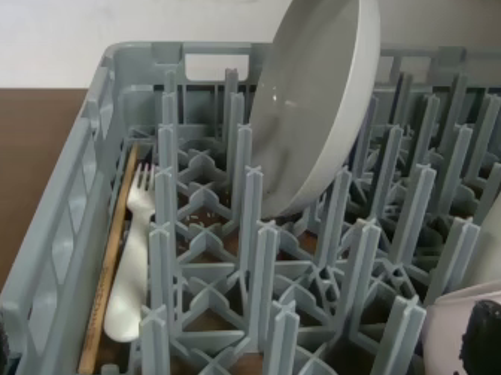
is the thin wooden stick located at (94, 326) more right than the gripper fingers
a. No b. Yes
a
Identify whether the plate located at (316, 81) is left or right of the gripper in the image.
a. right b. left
a
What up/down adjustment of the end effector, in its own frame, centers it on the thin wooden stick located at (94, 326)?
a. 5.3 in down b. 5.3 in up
a
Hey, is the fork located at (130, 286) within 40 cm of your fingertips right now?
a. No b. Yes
b
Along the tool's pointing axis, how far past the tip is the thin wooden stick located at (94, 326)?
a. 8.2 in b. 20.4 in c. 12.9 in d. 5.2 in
d
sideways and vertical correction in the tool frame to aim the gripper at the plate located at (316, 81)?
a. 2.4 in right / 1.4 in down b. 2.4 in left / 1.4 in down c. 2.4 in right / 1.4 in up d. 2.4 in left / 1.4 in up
a
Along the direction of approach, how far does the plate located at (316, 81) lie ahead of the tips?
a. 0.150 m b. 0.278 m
b
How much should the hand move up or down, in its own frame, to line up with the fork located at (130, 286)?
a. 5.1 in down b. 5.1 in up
a
